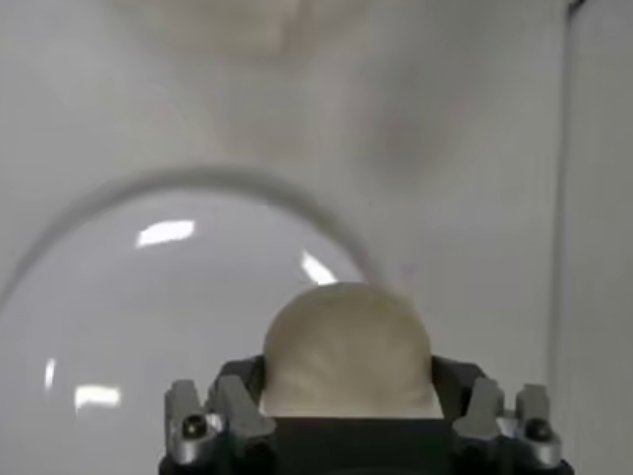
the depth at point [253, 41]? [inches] 17.3
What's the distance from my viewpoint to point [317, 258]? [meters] 0.415
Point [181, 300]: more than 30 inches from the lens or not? No.
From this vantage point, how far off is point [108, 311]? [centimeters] 40.2
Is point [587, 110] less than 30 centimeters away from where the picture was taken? No.
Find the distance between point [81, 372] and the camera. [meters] 0.396
